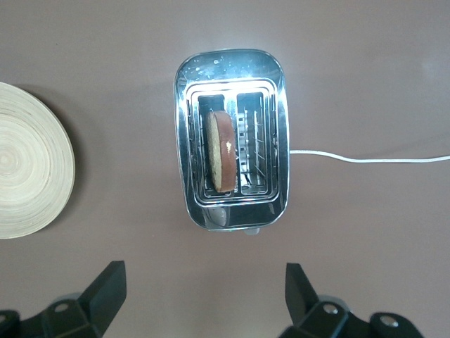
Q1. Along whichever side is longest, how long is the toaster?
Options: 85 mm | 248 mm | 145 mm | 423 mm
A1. 248 mm

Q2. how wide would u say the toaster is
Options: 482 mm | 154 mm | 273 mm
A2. 154 mm

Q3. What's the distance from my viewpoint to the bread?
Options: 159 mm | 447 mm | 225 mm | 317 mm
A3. 317 mm

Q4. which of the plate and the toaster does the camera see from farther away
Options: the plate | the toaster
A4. the plate

